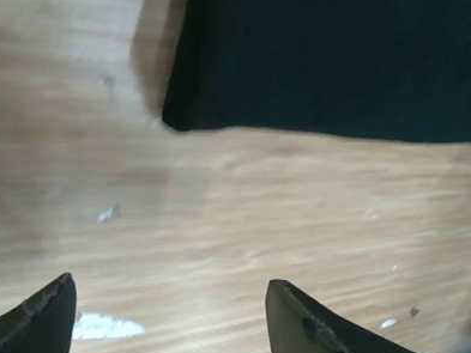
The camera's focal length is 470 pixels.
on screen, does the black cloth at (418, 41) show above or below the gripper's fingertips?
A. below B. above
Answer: B
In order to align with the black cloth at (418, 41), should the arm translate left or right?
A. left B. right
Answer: B
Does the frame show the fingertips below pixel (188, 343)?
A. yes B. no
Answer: B
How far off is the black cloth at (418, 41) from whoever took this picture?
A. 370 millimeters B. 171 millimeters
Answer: B
